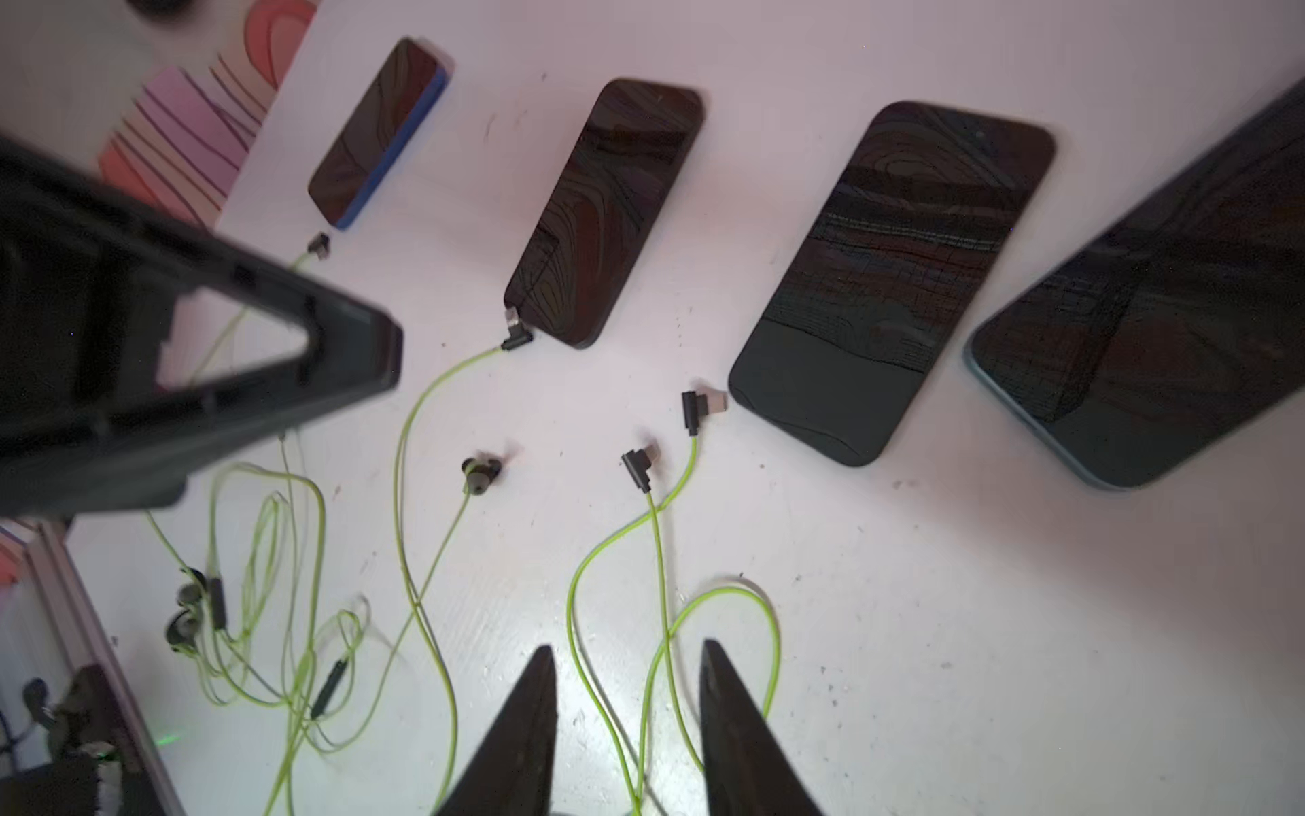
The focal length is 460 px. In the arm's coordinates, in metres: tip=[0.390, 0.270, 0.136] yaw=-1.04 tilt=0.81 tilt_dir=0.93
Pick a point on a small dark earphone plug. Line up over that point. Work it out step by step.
Small dark earphone plug: pixel (482, 471)
Where the gripper would land: (735, 602)
Gap right in the image ≈ -0.139 m
Gap up in the image ≈ 0.060 m
Image right, in the arm's axes = (cos(yaw), sin(yaw)) = (cos(-1.04), sin(-1.04)) = (0.506, -0.862)
Image up, in the arm's axes = (-sin(yaw), cos(yaw)) = (0.862, 0.506)
Move = gap right · image right + gap up · image up = -0.139 · (0.506, -0.862) + 0.060 · (0.862, 0.506) = (-0.019, 0.150) m
Target = tip + move = (0.390, 0.270) + (-0.019, 0.150) = (0.371, 0.420) m
Distance to move = √((-0.019)² + 0.150²) = 0.151 m
Lined up before moving (within 0.02 m)? 0.151 ≥ 0.02, so no
